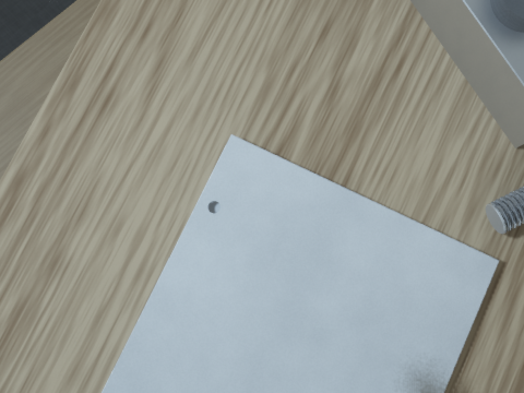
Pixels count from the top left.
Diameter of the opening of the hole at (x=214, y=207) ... 6 millimeters
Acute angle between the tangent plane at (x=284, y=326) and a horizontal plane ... 0°
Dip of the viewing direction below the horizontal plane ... 83°
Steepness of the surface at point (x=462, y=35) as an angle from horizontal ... 90°
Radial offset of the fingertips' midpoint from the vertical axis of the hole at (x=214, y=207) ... 53 millimeters
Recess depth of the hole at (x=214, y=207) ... 4 millimeters
